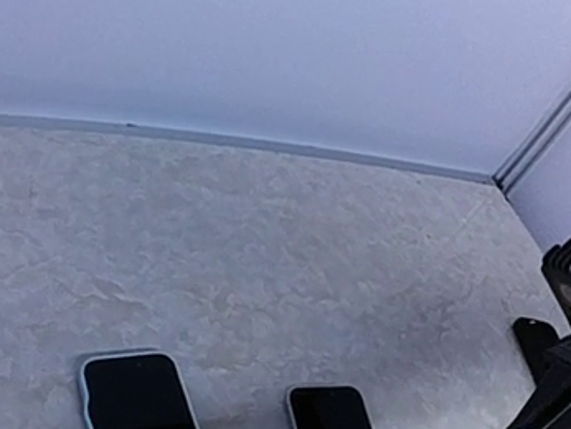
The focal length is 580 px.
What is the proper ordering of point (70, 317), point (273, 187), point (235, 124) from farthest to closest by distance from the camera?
1. point (235, 124)
2. point (273, 187)
3. point (70, 317)

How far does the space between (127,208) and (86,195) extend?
4.0 cm

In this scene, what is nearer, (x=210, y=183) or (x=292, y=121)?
(x=210, y=183)

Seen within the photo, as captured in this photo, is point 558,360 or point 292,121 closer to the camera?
point 558,360

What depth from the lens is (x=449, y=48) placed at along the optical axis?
72.2 cm

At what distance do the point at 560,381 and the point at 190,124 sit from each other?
1.668 feet

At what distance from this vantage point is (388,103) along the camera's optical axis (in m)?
0.76

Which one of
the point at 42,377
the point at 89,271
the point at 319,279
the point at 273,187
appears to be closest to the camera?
the point at 42,377

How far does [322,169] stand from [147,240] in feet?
0.91

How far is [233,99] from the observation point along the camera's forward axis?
672mm

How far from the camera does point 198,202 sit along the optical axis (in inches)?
22.57

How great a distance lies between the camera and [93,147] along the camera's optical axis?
56.2 cm

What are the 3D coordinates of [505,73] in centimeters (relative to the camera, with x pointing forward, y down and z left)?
(79.0, -20.8, -31.7)

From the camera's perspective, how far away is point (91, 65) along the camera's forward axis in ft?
1.86

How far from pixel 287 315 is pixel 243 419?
0.395 feet

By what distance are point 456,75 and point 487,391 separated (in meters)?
0.42

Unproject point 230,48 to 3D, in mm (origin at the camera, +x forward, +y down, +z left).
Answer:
(617, -181, 59)

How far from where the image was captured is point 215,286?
0.51 meters

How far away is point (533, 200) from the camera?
0.95 meters

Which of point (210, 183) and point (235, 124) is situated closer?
point (210, 183)

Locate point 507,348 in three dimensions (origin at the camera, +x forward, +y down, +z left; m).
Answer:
(0.627, 0.151, -0.257)

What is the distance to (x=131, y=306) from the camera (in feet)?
1.48

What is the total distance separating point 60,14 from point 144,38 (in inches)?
3.62
